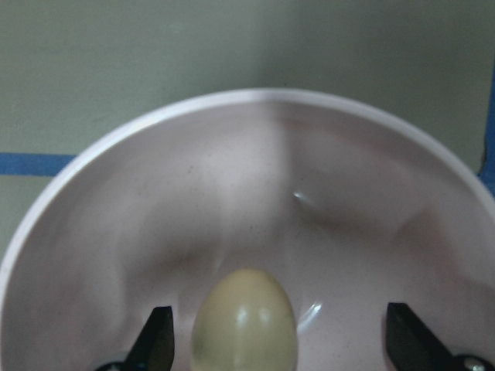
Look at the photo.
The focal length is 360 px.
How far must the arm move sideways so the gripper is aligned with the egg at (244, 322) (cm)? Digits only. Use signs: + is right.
-1.4

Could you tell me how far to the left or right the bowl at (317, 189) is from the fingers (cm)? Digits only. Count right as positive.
1.6

